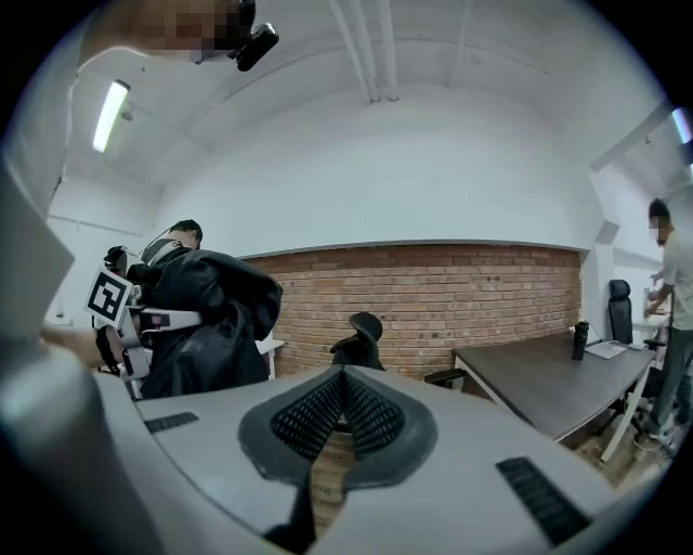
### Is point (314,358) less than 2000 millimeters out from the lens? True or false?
true

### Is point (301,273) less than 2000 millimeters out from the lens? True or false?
true

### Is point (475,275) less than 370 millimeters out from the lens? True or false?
false

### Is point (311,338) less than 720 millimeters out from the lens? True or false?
false

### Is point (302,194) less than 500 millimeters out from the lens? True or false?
false

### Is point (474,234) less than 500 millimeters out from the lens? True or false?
false

